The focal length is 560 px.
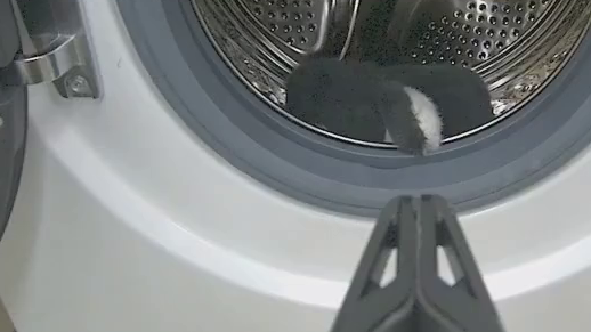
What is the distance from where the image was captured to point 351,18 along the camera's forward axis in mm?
739

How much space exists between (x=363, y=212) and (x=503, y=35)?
1.371 feet

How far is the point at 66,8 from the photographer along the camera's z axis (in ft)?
1.217

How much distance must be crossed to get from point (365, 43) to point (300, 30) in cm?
8.7

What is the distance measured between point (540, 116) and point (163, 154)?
273mm

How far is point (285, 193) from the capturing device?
16.75 inches

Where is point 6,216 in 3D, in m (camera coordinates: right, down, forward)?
(-0.173, 0.031, 0.387)

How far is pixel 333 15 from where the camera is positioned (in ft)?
2.439

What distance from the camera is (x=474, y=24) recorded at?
2.331ft

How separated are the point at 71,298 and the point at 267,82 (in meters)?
0.236

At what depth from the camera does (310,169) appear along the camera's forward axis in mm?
421

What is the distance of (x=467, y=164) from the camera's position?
41.2cm

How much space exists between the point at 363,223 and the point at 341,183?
0.038 metres

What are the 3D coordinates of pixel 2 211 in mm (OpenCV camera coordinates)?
(-169, 28, 373)

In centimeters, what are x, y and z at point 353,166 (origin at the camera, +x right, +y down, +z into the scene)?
(4.6, 0.1, 45.2)

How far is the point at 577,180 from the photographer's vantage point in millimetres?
379

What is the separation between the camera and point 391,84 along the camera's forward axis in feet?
1.675

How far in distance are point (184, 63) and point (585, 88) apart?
10.45 inches
